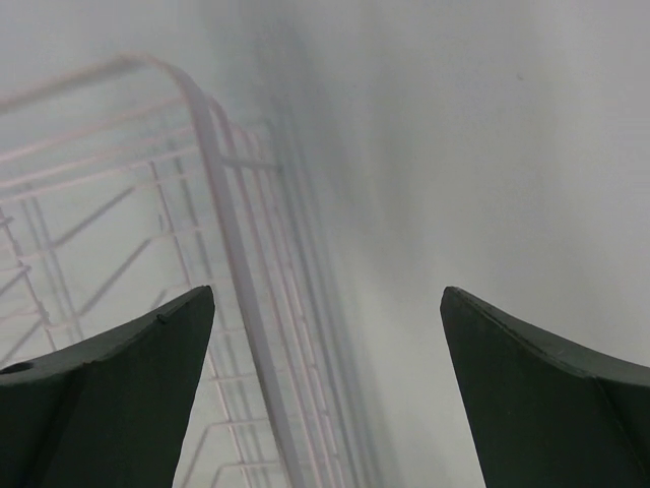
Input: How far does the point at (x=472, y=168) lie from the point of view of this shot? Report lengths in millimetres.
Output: 219 mm.
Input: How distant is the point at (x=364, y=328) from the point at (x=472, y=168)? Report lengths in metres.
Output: 0.112 m.
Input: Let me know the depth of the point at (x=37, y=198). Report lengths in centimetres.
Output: 26.8 cm.
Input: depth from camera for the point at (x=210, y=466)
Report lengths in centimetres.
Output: 28.3 cm.
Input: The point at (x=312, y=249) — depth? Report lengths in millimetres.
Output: 242 mm.
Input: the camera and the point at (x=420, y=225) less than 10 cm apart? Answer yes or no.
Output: No.
